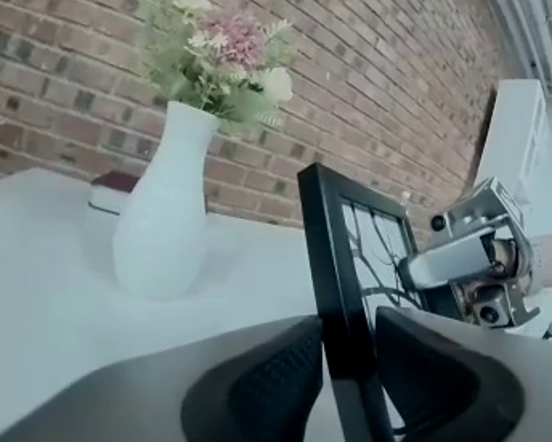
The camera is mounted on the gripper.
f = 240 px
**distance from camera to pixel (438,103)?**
85.4 cm

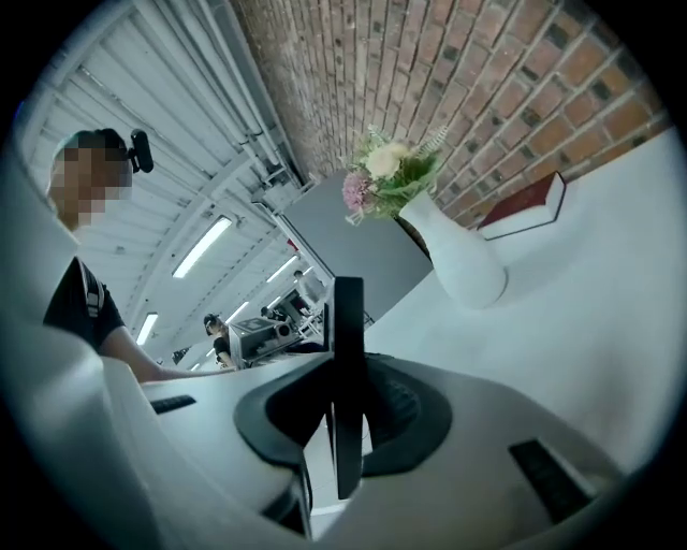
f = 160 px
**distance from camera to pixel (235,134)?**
102.4 cm

